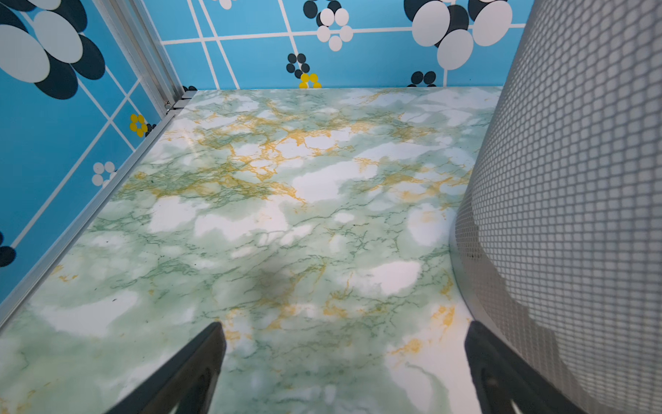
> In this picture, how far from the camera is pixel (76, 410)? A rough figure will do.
15 cm
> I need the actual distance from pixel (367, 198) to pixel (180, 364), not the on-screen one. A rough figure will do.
19 cm
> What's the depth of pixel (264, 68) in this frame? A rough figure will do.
40 cm
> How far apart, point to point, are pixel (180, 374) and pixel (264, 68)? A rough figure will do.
42 cm
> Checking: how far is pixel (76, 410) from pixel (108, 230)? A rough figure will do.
13 cm
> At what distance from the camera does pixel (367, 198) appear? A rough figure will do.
24 cm
